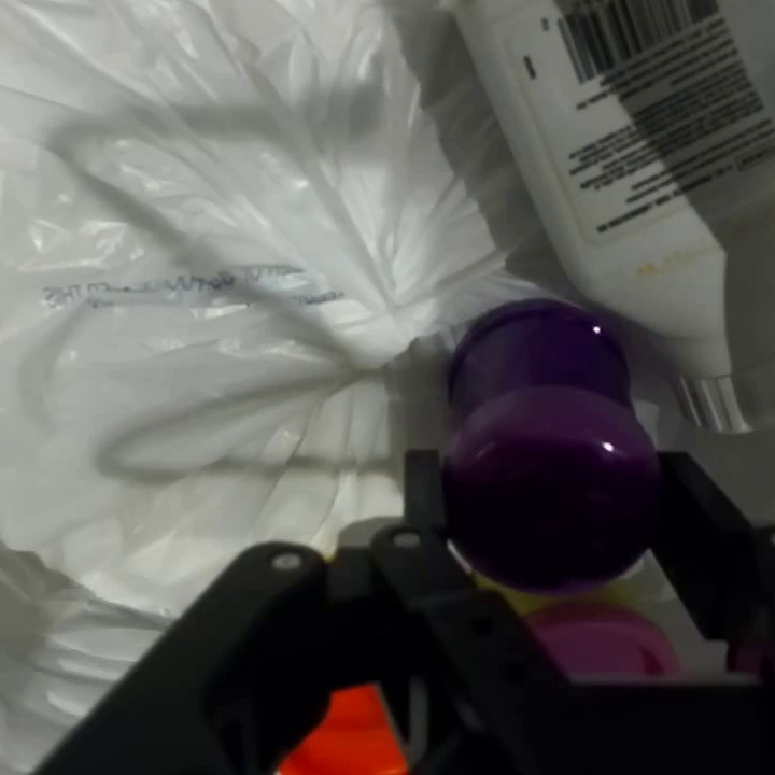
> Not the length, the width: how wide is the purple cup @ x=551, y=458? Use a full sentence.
To fit around the purple cup @ x=551, y=458, the fingers should spread 3.7 cm.
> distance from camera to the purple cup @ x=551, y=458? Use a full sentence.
The camera sees the purple cup @ x=551, y=458 at a depth of 14.3 cm.
